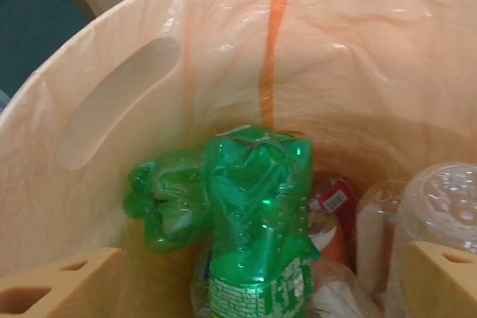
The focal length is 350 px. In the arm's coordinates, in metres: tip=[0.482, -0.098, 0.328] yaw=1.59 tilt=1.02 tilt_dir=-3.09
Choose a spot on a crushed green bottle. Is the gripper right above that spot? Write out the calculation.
Crushed green bottle: at (258, 226)
Going straight down, the gripper lands at: (270, 299)
Gap right in the image ≈ -0.005 m
Gap up in the image ≈ 0.031 m
Image right, in the arm's axes = (cos(yaw), sin(yaw)) = (cos(1.59), sin(1.59)) = (-0.019, 1.000)
Image up, in the arm's axes = (-sin(yaw), cos(yaw)) = (-1.000, -0.019)
Move = gap right × image right + gap up × image up = -0.005 × (-0.019, 1.000) + 0.031 × (-1.000, -0.019) = (-0.031, -0.006) m
Goal = tip + move = (0.482, -0.098) + (-0.031, -0.006) = (0.451, -0.104) m
Length of the move = √((-0.031)² + (-0.006)²) = 0.032 m
Lined up (within 0.02 m)? 0.032 ≥ 0.02, so no
